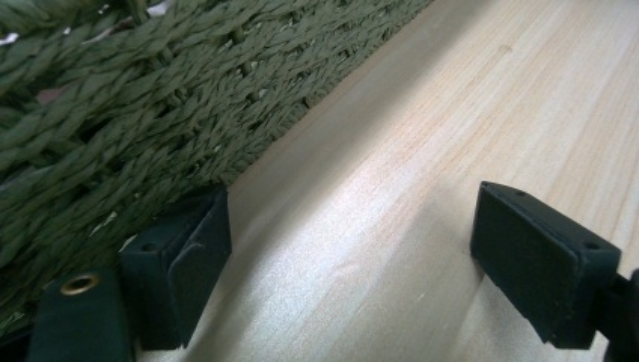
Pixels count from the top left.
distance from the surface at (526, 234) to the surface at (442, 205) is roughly 4.1 centimetres
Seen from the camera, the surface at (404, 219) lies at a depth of 10.8 centimetres.
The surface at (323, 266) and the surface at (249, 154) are 4.1 centimetres apart.
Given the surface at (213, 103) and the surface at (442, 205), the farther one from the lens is the surface at (442, 205).
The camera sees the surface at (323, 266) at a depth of 10.0 centimetres.
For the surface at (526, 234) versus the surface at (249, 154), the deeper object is the surface at (249, 154).
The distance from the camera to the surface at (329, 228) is 10.6 centimetres.
